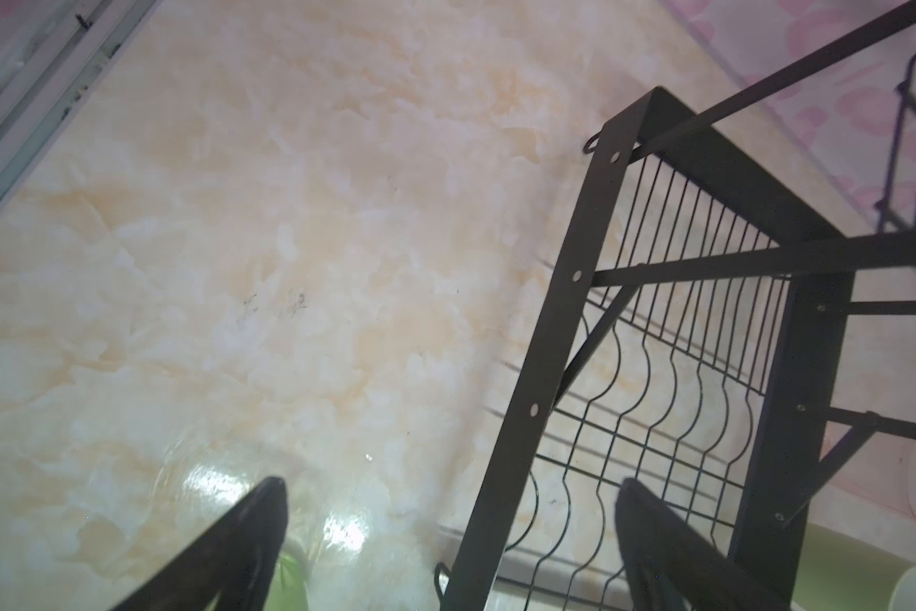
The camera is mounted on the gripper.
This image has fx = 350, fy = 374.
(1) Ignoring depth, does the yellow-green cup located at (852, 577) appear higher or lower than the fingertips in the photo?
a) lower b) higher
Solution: a) lower
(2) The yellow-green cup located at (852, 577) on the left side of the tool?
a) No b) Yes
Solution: a) No
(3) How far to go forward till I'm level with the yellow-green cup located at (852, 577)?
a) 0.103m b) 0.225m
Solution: a) 0.103m
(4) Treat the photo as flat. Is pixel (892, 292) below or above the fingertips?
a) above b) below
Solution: a) above
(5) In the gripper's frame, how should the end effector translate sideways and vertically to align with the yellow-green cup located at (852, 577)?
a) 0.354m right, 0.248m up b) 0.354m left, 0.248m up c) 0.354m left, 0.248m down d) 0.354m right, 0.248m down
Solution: d) 0.354m right, 0.248m down
